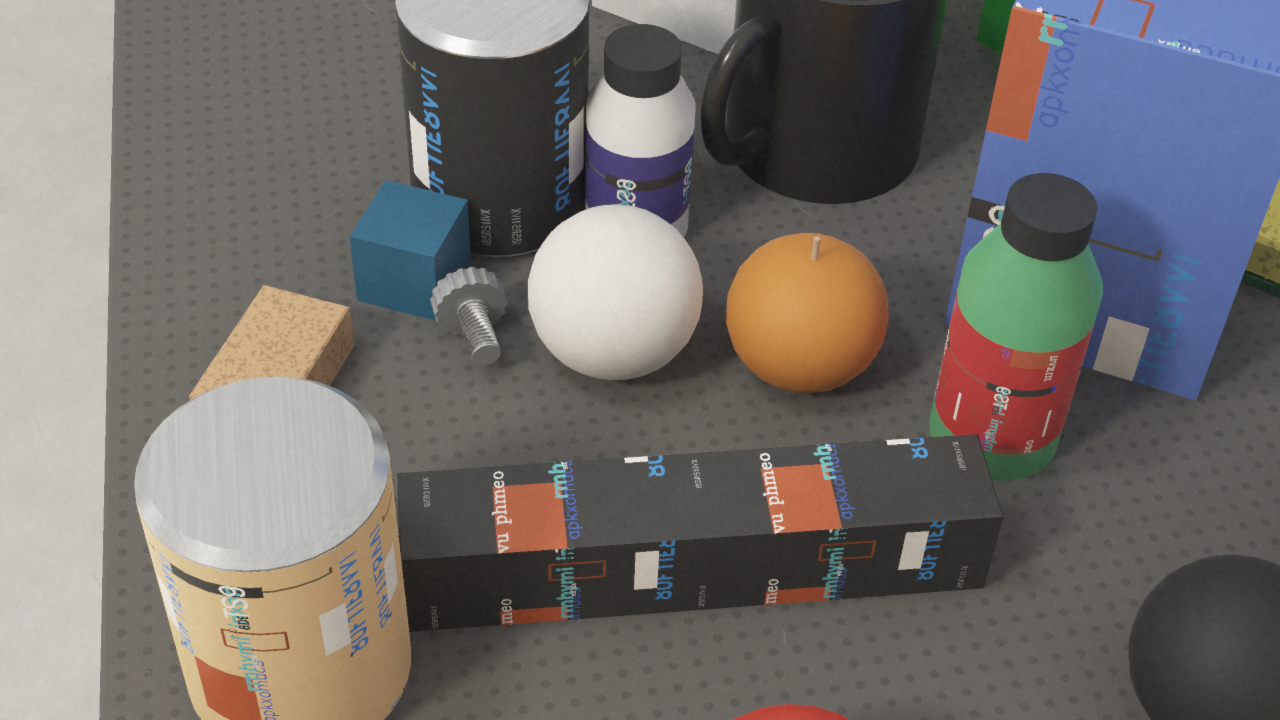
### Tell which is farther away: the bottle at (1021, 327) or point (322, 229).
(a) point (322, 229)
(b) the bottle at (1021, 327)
a

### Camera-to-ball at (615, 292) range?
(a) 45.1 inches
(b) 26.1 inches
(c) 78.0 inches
b

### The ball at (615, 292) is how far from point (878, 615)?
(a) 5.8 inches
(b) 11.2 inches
a

